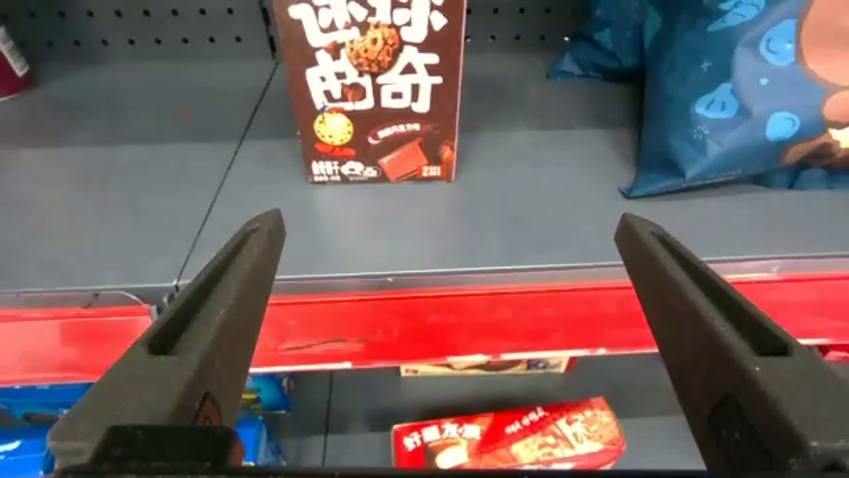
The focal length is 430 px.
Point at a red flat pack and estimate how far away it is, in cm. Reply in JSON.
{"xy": [504, 432], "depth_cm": 46.4}
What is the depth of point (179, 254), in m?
0.222
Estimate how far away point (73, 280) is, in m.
0.207
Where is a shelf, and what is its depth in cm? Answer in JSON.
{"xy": [438, 325], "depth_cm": 21.0}
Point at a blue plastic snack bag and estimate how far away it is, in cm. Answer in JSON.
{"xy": [743, 92], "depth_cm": 22.0}
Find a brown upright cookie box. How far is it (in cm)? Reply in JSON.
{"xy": [372, 80], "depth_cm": 22.1}
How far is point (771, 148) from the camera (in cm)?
22.3
